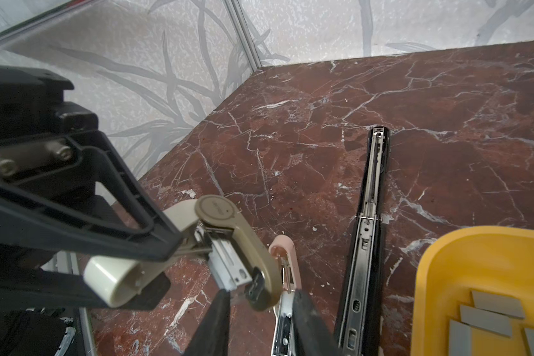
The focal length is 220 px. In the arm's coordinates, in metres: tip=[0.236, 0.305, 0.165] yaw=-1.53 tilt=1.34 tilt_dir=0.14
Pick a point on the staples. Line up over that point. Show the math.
Staples: pixel (486, 320)
Spot straight below the gripper: (269, 311)
Gap right in the picture ~ 0.124 m
Gap up in the picture ~ 0.016 m, after correcting for the viewing angle (in raw pixels, the point is below the landing spot)
Picture right, in the arm's axes = (cos(yaw), sin(yaw)) = (cos(-1.53), sin(-1.53)) = (0.041, -0.999)
Picture up, in the arm's axes = (-sin(yaw), cos(yaw)) = (0.999, 0.041)
Move = gap right * picture right + gap up * picture up = 0.124 * (0.041, -0.999) + 0.016 * (0.999, 0.041) = (0.021, -0.123) m
New position = tip + move = (0.236, 0.305) + (0.021, -0.123) = (0.257, 0.182) m
Distance to move = sqrt(0.021**2 + (-0.123)**2) = 0.125 m
Lined up before moving (within 0.02 m)? 0.125 >= 0.02, so no
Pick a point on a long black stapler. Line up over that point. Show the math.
Long black stapler: pixel (364, 247)
Spot straight below the gripper: (269, 311)
Gap right in the picture ~ 0.060 m
Gap up in the picture ~ 0.080 m
Picture right, in the arm's axes = (cos(yaw), sin(yaw)) = (cos(-1.53), sin(-1.53)) = (0.041, -0.999)
Picture up, in the arm's axes = (-sin(yaw), cos(yaw)) = (0.999, 0.041)
Move = gap right * picture right + gap up * picture up = 0.060 * (0.041, -0.999) + 0.080 * (0.999, 0.041) = (0.082, -0.057) m
New position = tip + move = (0.236, 0.305) + (0.082, -0.057) = (0.318, 0.248) m
Distance to move = sqrt(0.082**2 + (-0.057)**2) = 0.100 m
Lined up before moving (within 0.02 m)? 0.100 >= 0.02, so no
